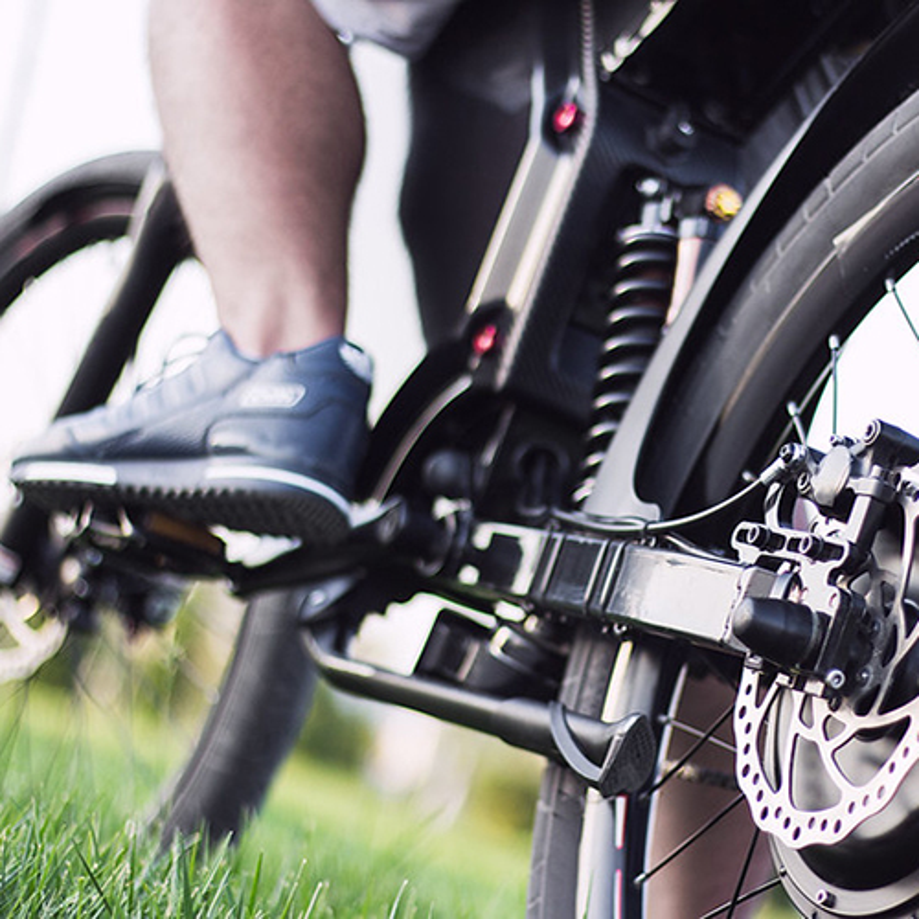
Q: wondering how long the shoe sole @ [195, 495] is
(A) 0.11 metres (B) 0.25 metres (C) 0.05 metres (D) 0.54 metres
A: B
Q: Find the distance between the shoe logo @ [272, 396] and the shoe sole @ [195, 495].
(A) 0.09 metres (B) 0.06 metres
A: A
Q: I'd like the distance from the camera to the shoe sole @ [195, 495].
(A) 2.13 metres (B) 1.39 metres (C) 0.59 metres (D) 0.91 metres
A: B
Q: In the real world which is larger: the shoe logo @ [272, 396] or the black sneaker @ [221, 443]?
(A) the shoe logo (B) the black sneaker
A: B
